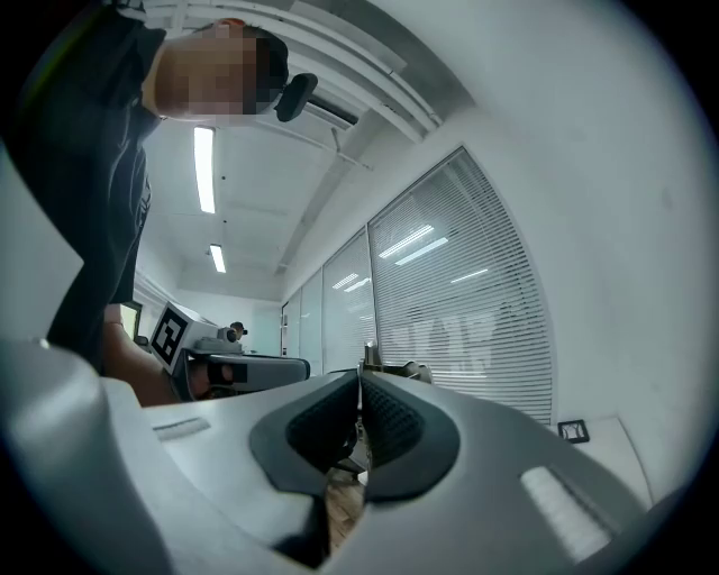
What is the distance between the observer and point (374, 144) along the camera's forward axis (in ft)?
5.48

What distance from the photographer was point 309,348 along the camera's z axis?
8.122 ft

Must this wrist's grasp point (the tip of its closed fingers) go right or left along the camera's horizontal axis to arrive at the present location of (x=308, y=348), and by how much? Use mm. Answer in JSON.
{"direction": "left", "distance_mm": 811}

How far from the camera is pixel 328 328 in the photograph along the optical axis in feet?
6.57

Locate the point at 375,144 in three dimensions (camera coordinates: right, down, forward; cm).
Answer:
(17.6, -163.8, 165.0)

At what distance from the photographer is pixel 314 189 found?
221.0 centimetres

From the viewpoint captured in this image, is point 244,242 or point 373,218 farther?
point 244,242

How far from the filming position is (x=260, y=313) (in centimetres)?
455.7

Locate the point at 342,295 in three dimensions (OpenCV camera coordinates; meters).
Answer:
(-0.203, 0.127, 1.835)

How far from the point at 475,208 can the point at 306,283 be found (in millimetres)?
2789

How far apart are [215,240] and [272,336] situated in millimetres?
2971

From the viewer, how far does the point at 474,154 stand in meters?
0.76

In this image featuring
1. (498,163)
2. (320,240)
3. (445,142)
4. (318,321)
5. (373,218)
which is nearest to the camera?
(498,163)

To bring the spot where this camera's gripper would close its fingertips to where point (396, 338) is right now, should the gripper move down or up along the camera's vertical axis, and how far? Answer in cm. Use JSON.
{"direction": "down", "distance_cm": 33.4}

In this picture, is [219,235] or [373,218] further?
[219,235]

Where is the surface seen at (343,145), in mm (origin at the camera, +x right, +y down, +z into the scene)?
(-196, -1558, 1586)

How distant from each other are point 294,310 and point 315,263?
1376 millimetres

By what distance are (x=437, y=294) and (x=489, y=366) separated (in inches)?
18.79

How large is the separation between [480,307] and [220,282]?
582.6 centimetres

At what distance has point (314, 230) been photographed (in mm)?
2995

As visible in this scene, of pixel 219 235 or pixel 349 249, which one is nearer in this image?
pixel 349 249

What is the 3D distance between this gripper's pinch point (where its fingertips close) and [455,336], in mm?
915

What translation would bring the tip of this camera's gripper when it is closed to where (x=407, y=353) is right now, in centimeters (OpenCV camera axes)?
(31.6, 40.6, 95.5)

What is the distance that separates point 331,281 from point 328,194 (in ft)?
4.76

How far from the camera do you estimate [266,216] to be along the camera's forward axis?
2.67 meters

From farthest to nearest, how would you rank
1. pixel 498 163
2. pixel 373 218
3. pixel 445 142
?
pixel 373 218, pixel 445 142, pixel 498 163

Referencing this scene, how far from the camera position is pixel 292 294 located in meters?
3.75
